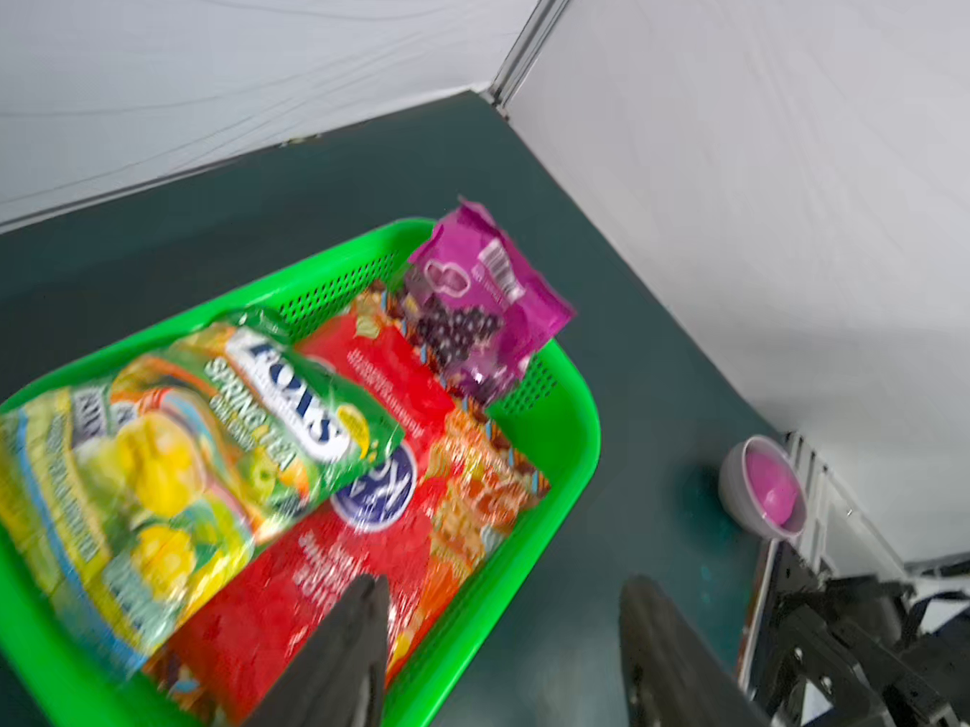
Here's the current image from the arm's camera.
**How close are the fingertips to the basket at (x=580, y=428), distance-wise in centimetres? Tell me briefly.**
34.8 cm away.

**Current distance from fingertips to the green bag at (x=183, y=465) in centimetres? Tell me briefly.**
The fingertips are 20.9 cm from the green bag at (x=183, y=465).

